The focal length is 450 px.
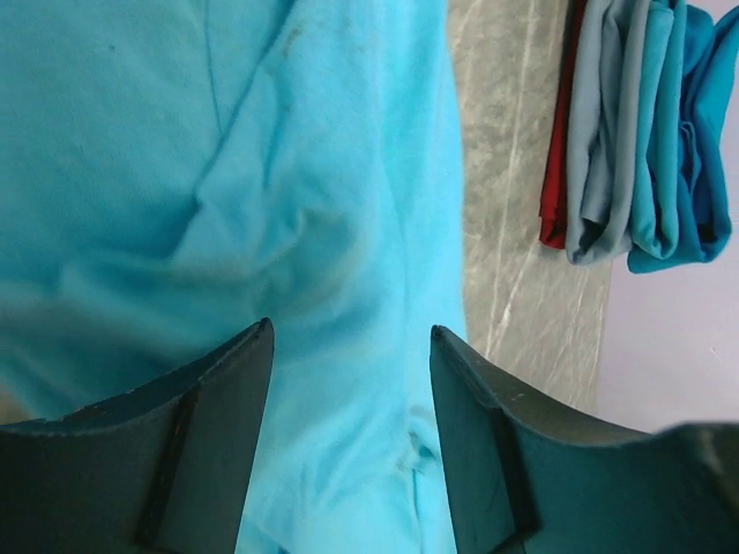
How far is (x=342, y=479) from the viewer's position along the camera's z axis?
20.4 centimetres

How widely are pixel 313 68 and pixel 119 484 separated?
13.4cm

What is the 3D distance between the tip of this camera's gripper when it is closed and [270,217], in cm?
4.7

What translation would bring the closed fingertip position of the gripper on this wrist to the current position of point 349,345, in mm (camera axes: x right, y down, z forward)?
(-2, 9, 32)

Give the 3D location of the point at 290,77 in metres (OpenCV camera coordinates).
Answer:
(-0.025, -0.066, 0.147)

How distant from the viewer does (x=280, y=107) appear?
0.148 metres

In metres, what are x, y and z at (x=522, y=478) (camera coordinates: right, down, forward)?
(0.021, 0.027, 0.061)

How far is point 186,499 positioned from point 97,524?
0.077 ft

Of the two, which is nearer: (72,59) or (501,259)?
(72,59)

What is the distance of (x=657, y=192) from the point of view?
340 mm

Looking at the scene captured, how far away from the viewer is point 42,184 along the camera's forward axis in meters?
0.107

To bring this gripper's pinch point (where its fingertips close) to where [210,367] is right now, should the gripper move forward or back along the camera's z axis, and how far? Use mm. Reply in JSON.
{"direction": "back", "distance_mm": 47}

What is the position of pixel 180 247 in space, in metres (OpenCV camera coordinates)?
(-0.054, -0.009, 0.129)

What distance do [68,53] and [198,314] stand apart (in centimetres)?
7.4

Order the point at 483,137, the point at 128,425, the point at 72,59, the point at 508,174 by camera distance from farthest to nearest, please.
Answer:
the point at 508,174, the point at 483,137, the point at 72,59, the point at 128,425

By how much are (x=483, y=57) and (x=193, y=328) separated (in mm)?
219

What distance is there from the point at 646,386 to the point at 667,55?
1.733 ft

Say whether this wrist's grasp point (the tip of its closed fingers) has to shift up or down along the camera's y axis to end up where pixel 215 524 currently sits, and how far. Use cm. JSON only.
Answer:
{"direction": "down", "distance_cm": 3.6}

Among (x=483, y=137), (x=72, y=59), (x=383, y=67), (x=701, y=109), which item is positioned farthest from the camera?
(x=701, y=109)

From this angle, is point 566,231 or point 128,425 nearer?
point 128,425

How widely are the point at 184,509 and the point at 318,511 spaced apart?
0.134m

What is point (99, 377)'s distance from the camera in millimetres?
123

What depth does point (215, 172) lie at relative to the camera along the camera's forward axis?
5.33 inches

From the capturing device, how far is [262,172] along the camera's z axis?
147 mm

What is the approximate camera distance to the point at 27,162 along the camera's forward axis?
0.104 m

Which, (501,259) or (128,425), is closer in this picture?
(128,425)

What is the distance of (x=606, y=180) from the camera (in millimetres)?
350
